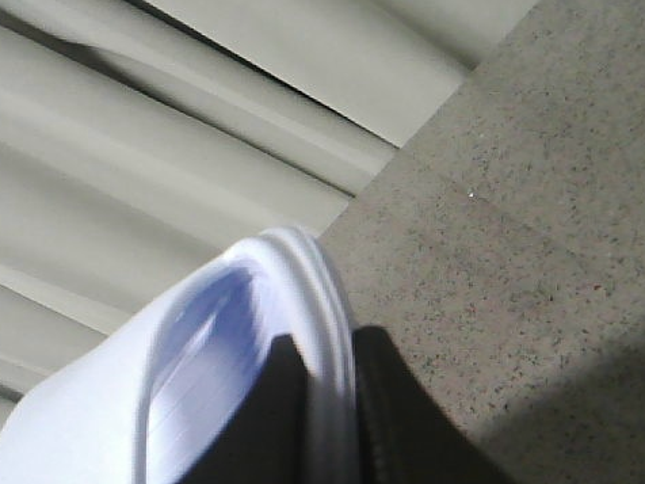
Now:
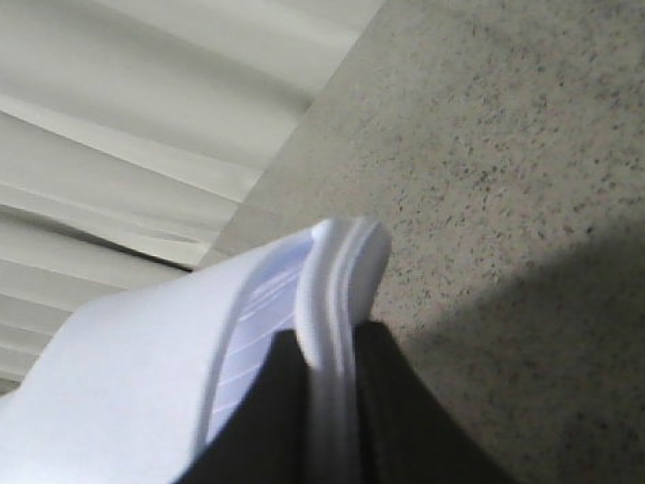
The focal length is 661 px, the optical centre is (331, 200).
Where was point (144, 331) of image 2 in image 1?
hidden
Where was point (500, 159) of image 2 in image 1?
[440, 350]
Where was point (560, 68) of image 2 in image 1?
[483, 286]
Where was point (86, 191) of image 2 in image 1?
[43, 354]
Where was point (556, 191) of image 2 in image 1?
[482, 378]
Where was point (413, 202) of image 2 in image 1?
hidden
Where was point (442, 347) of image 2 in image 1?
out of view
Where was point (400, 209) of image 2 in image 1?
hidden
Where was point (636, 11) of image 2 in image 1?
[533, 254]
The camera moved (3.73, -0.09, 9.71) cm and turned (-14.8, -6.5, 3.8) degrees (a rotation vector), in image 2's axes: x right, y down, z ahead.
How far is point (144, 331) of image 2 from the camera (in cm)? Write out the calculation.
Match in image 1: hidden, so can't triangulate
Depth by eye ≈ 16.9 cm
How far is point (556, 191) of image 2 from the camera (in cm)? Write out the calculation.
Match in image 1: (482, 378)
Lens distortion: small
Without the rotation = (482, 378) rotated by (14.8, 6.5, -3.8) degrees = (563, 193)
Shift in x = 563 - 556 = 7 px, too small to triangulate
Depth by eye ≈ 25.7 cm
